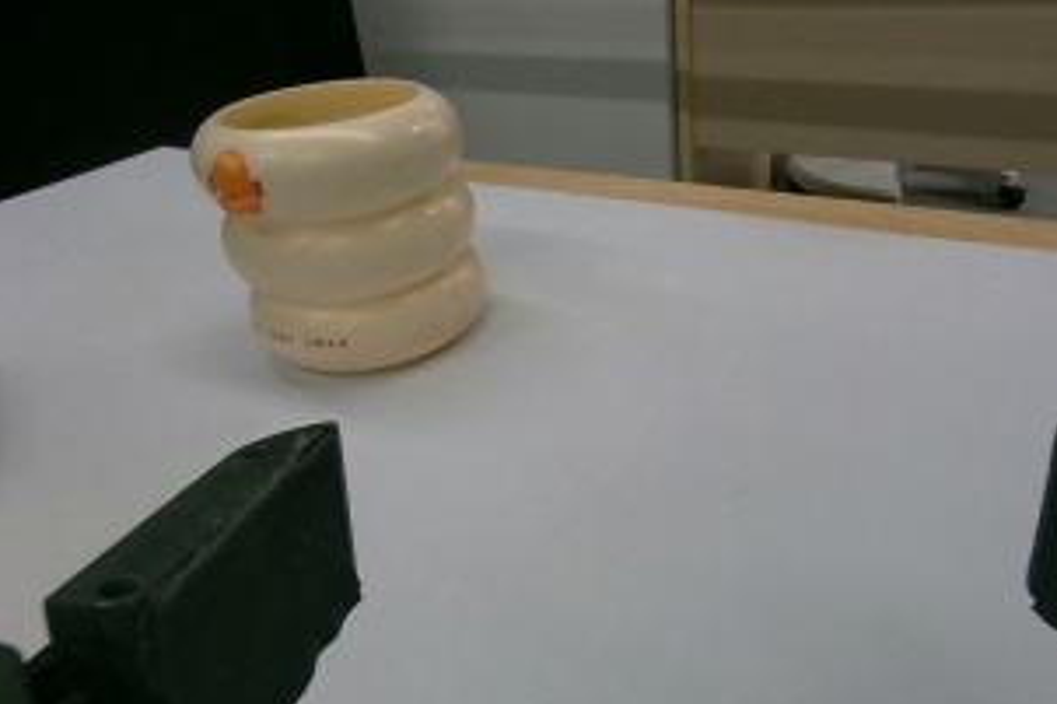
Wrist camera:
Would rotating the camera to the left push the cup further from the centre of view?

no

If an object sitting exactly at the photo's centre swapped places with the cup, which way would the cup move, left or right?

right

